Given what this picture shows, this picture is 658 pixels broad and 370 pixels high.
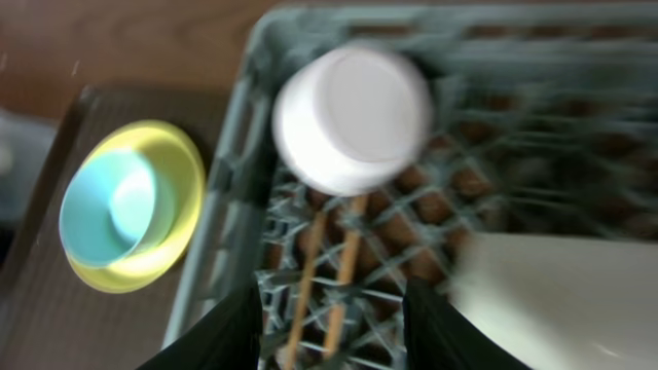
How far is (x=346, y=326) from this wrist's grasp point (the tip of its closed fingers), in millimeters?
208

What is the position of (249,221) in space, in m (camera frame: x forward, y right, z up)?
(0.298, -0.068, -0.034)

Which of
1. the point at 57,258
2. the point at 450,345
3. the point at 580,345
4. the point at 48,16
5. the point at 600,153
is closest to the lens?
the point at 450,345

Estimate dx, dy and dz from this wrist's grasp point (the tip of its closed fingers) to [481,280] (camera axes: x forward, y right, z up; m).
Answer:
(0.067, 0.076, -0.012)

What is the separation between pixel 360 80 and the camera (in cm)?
23.7

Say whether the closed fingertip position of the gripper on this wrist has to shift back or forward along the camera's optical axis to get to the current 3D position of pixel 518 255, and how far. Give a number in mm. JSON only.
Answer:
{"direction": "forward", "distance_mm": 66}

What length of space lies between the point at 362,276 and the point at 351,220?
52mm

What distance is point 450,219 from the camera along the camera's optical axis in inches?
11.47

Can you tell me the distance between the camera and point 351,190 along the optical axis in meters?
0.263

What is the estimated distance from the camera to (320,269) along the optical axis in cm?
30.2

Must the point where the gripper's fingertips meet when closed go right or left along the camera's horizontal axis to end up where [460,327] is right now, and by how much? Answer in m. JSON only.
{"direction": "right", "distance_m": 0.026}

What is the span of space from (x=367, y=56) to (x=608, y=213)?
22.4 centimetres

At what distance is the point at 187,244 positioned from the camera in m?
0.350

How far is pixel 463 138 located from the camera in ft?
0.986

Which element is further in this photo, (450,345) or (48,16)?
(48,16)

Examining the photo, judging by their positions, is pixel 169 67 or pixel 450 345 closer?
pixel 450 345

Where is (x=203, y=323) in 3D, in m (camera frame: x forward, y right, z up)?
(0.068, -0.025, -0.029)

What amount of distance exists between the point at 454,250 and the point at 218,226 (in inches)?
7.77

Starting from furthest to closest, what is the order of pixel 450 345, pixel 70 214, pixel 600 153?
pixel 70 214, pixel 600 153, pixel 450 345

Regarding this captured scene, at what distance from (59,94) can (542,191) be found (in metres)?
0.614

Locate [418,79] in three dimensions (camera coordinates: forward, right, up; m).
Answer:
(0.254, 0.071, 0.079)

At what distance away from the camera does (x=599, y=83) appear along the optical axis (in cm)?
26.6

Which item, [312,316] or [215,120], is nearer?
[312,316]

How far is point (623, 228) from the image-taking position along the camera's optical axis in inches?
9.93

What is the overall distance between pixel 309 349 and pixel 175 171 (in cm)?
24.3

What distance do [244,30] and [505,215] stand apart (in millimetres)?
362

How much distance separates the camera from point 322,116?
0.742 ft
